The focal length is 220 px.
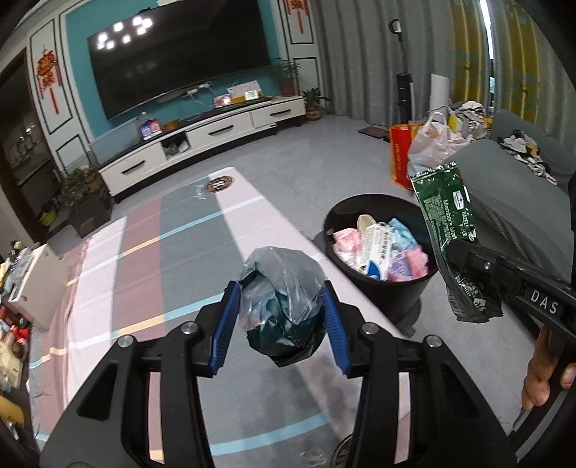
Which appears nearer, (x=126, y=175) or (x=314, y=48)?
(x=126, y=175)

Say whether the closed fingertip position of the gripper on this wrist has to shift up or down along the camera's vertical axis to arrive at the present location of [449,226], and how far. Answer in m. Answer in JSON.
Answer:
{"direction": "up", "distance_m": 0.038}

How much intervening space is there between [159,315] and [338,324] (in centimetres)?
31.2

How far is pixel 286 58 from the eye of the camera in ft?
6.101

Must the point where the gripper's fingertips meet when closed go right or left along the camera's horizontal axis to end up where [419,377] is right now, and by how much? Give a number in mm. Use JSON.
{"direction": "right", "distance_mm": 49}

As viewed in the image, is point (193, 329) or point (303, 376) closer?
point (193, 329)

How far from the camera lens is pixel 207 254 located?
1.231 ft

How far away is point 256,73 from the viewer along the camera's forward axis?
1.826 metres

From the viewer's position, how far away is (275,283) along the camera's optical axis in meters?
0.102

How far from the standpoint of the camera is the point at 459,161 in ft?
1.849

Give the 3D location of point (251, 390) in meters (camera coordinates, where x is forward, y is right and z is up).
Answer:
(0.204, -0.031, -0.181)

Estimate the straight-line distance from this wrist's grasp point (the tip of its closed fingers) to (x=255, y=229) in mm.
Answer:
282

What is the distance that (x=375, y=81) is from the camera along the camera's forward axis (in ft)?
5.515

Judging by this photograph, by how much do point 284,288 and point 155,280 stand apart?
339 millimetres

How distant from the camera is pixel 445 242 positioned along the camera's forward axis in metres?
0.133

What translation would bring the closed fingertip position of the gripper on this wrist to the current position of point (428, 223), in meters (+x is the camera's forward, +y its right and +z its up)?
(0.009, 0.113, 0.041)

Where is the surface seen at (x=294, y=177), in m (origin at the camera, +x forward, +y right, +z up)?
(1.366, 0.098, 0.340)

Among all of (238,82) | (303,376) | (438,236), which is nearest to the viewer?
(438,236)

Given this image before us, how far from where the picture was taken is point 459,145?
704mm

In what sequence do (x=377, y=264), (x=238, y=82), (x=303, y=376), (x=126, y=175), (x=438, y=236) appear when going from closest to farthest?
1. (x=438, y=236)
2. (x=303, y=376)
3. (x=377, y=264)
4. (x=126, y=175)
5. (x=238, y=82)

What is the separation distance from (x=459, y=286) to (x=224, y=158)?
1909 mm

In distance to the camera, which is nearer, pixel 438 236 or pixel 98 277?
pixel 438 236

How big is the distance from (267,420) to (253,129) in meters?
2.089

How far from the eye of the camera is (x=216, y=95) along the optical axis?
5.858 feet

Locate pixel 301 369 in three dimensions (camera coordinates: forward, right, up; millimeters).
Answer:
(217, 25, -158)

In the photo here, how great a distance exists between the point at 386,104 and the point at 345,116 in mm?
641

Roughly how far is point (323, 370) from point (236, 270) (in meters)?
0.199
